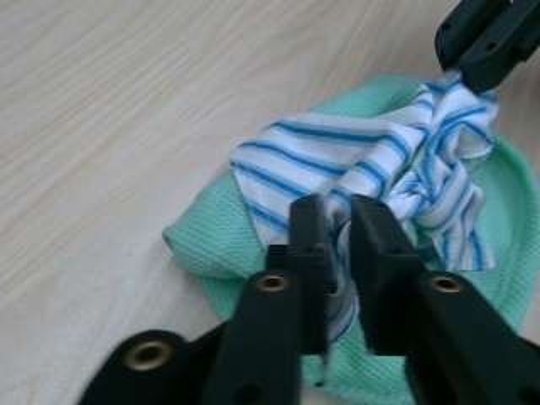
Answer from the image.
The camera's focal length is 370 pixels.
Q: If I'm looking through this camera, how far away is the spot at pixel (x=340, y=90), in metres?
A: 0.222 m.
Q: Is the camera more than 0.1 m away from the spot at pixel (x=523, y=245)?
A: Yep.
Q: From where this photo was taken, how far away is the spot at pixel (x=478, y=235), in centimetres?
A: 16.7 cm.
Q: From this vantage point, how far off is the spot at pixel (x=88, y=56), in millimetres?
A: 217 mm.
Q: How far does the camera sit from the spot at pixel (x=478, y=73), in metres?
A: 0.145 m.
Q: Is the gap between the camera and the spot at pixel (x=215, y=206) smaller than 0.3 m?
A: Yep.
